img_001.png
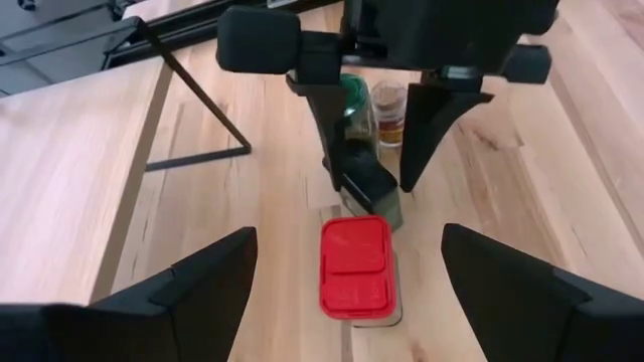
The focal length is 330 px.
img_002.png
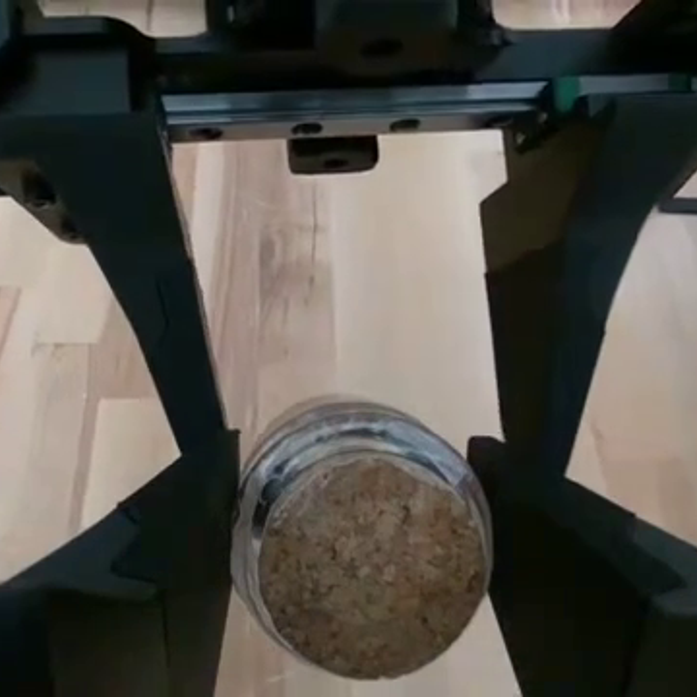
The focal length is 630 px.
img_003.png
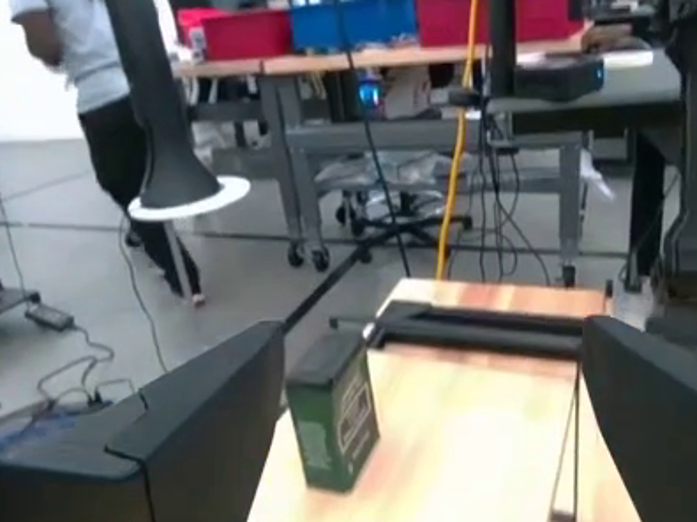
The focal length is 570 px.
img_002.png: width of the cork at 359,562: 31 millimeters
